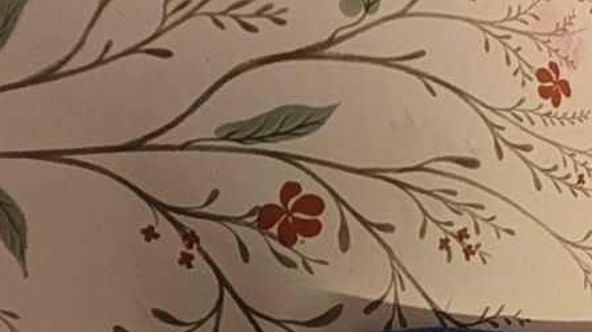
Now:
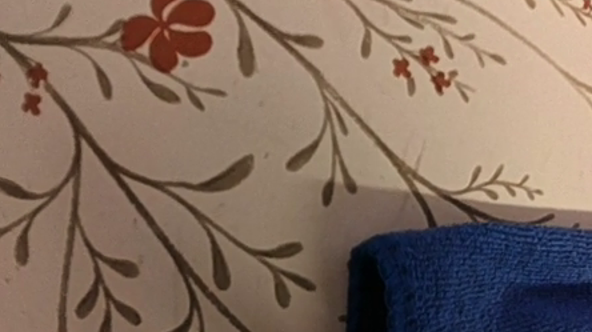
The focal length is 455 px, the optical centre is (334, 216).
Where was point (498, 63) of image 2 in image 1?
[509, 235]
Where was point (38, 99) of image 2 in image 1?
[191, 257]
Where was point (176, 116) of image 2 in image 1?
[294, 277]
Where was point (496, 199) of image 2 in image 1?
[497, 327]
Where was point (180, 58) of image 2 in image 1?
[299, 237]
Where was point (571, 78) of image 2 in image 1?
[560, 238]
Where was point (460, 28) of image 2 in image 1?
[486, 212]
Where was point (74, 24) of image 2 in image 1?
[221, 205]
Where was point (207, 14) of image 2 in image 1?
[319, 206]
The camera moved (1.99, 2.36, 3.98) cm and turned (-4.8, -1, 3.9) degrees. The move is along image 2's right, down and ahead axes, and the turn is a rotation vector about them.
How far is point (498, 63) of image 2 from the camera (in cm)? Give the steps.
In image 1: (509, 235)
Lens distortion: too large to triangulate
Depth ≈ 8.9 cm
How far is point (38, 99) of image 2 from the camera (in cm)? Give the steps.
In image 1: (191, 257)
Lens distortion: too large to triangulate
Depth ≈ 6.6 cm
